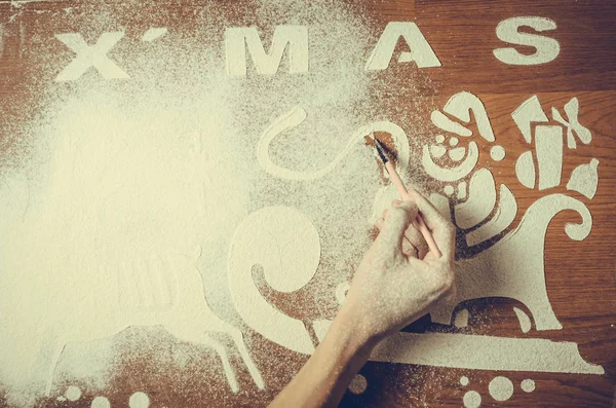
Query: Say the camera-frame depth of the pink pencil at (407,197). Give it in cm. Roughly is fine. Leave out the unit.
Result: 57
